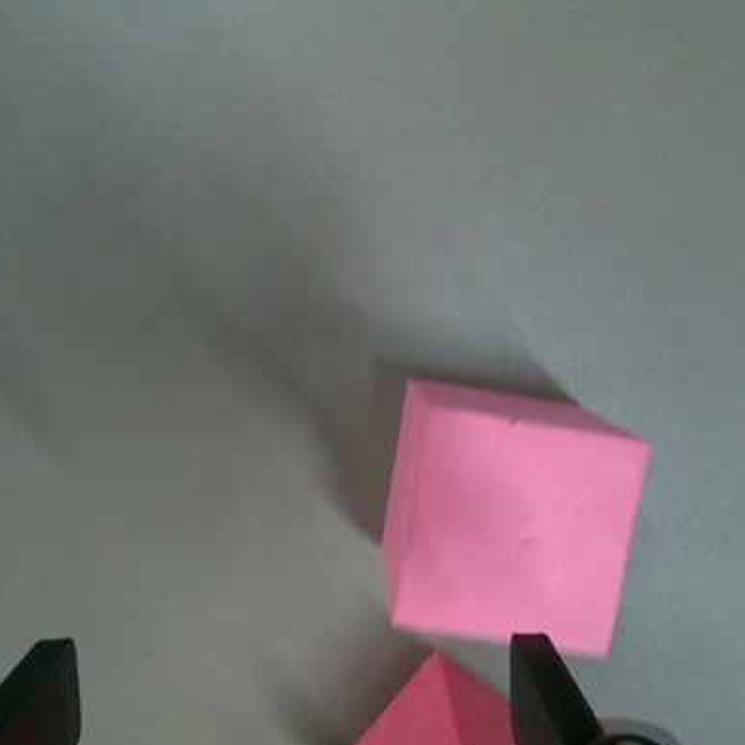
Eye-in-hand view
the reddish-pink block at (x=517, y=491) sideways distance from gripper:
Right by 56 millimeters.
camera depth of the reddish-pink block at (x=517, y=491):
189 millimeters.
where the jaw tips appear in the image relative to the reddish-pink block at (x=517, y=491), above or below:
Below.
